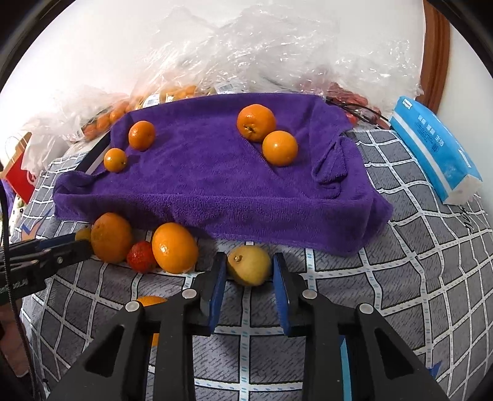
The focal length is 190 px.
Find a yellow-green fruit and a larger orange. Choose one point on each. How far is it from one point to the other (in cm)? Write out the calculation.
Yellow-green fruit: at (249, 264), depth ≈ 10.3 cm
Larger orange: at (111, 237), depth ≈ 11.5 cm
Difference in the image plane ≈ 10.5 cm
Depth difference = 11.5 − 10.3 = 1.2 cm
Distance = √(difference in the image plane² + depth difference²) = √(10.5² + 1.2²) = 10.6 cm
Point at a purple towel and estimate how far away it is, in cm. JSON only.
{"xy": [215, 172], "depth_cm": 17.9}
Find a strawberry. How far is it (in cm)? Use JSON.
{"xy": [141, 256], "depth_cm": 11.5}
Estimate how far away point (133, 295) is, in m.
0.111
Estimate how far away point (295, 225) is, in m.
0.115
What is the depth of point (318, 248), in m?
0.122
